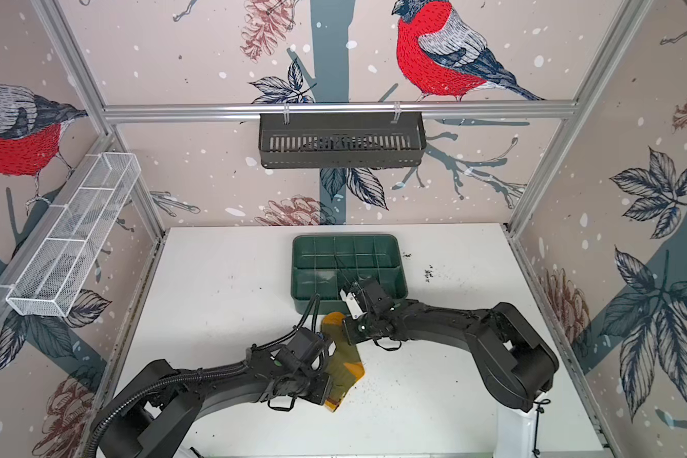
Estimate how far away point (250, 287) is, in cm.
107.9
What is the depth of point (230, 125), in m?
1.00
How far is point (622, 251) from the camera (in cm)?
81.2
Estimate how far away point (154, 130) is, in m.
1.00
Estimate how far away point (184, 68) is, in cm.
88.5
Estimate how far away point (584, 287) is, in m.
0.96
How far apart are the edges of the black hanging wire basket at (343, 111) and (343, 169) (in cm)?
16.5
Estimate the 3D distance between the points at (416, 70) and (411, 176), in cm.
31.0
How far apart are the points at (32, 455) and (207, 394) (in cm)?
52.2
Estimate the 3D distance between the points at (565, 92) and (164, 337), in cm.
118.8
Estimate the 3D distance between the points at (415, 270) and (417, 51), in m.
0.58
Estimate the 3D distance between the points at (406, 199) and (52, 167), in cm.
94.5
